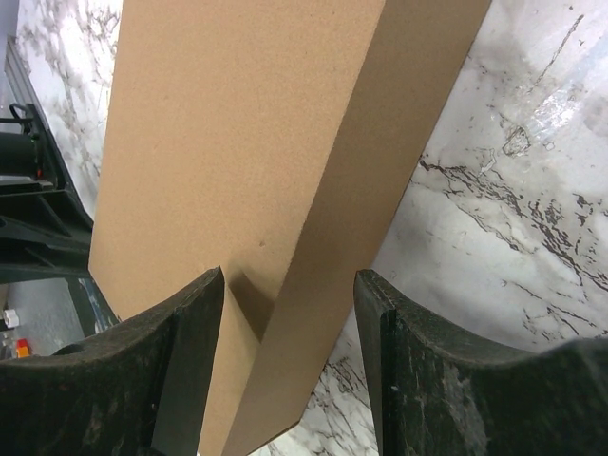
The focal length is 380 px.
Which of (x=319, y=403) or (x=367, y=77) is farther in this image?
(x=319, y=403)

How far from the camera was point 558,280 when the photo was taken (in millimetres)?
131

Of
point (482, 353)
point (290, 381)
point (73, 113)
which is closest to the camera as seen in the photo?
point (482, 353)

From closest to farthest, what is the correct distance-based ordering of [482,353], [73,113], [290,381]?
1. [482,353]
2. [290,381]
3. [73,113]

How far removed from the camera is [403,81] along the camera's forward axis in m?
0.12

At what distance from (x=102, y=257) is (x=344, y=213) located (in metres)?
0.19

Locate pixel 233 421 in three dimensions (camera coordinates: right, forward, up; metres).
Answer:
(-0.031, 0.160, -0.082)

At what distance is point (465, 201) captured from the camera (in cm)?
15.1

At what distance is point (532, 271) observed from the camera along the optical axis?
0.446ft

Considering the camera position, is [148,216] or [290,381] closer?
[290,381]

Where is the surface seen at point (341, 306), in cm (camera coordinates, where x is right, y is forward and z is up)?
(1.7, 18.1, -3.7)

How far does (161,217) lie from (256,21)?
107mm

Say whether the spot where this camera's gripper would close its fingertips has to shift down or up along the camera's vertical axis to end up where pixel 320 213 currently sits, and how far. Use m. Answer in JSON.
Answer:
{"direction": "up", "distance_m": 0.024}

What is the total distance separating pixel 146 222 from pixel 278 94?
0.12m

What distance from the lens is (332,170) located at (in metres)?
0.12

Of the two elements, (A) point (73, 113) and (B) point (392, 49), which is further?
(A) point (73, 113)

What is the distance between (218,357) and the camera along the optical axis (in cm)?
16.3

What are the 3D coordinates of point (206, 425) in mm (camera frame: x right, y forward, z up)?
(-46, 173, -91)

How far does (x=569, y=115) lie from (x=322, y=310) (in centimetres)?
11.9

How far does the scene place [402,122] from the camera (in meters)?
0.14

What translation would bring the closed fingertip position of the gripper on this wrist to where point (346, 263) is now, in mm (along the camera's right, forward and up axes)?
(24, 12, 4)

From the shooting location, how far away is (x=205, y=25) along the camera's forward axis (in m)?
0.16

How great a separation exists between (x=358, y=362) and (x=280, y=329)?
0.204 ft

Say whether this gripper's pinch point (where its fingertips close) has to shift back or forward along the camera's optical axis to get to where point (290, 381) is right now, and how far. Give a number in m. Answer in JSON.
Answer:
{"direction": "forward", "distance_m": 0.032}

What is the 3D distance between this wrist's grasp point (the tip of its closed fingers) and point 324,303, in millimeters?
27

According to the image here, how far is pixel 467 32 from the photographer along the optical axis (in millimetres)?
139

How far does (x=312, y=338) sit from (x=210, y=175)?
0.287ft
